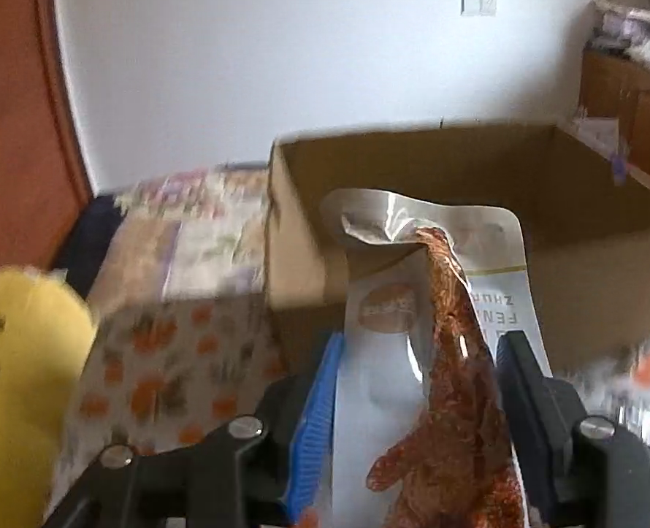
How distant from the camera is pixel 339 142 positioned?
0.40 metres

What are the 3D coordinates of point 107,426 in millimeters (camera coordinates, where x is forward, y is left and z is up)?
(293, 169, -121)

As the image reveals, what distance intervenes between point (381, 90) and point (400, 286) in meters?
1.90

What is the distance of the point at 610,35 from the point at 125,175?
2.38 m

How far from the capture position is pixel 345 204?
0.15 meters

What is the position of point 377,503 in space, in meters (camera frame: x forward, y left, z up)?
(0.094, -0.010, -0.056)

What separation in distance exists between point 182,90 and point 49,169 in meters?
1.08

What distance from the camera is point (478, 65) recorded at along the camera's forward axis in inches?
70.44

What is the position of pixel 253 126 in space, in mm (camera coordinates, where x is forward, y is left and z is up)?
(1915, 337, 598)

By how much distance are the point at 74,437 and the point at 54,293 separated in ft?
0.84

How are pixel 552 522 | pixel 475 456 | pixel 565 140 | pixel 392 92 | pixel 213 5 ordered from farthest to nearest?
pixel 392 92, pixel 213 5, pixel 565 140, pixel 475 456, pixel 552 522

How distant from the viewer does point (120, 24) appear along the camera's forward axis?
1586 millimetres

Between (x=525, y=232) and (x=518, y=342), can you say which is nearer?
(x=518, y=342)

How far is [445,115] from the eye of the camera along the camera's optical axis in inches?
76.07

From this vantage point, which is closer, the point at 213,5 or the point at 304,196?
the point at 304,196

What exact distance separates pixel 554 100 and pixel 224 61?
157.9 centimetres

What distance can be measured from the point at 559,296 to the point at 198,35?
185.7 cm

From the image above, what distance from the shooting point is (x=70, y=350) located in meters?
0.46

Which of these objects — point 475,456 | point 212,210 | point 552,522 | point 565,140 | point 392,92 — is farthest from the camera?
point 392,92

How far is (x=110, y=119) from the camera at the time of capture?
1.83 metres

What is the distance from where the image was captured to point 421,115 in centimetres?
192.9

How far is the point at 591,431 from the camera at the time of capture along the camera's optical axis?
0.217 ft

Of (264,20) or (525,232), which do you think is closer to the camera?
(525,232)
